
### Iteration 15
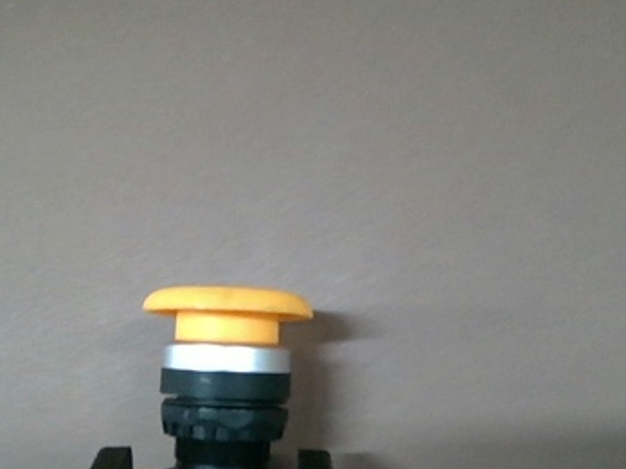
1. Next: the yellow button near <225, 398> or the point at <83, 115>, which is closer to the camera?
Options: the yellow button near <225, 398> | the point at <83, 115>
the yellow button near <225, 398>
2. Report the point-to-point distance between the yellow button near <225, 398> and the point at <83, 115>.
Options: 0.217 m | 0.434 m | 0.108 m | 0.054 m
0.108 m
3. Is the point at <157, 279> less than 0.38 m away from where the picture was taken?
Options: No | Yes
Yes
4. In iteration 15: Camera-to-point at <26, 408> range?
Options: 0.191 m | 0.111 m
0.191 m

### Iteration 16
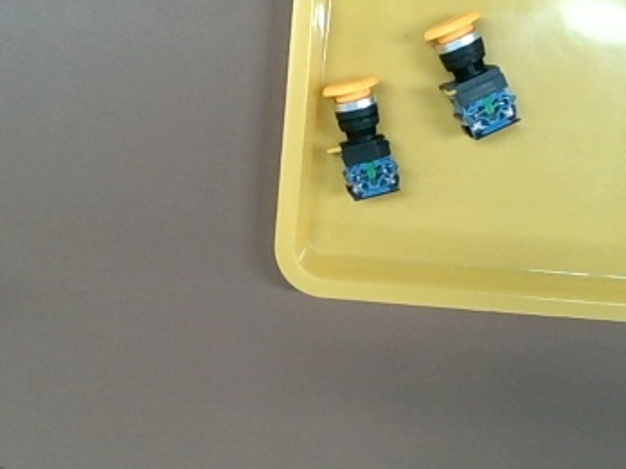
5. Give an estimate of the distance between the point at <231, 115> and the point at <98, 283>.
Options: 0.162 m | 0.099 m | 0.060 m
0.162 m
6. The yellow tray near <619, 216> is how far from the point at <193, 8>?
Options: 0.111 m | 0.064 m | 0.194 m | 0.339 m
0.339 m
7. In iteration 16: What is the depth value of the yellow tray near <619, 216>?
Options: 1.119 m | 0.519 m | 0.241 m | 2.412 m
0.519 m
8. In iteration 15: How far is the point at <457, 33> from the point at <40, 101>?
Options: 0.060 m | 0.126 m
0.126 m
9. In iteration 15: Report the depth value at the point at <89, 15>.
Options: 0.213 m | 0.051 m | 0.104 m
0.213 m
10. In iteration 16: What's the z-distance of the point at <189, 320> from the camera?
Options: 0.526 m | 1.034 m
0.526 m
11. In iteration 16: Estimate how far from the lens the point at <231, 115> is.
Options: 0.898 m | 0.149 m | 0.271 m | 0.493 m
0.493 m
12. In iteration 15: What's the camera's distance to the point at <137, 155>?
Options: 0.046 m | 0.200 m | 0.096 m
0.200 m
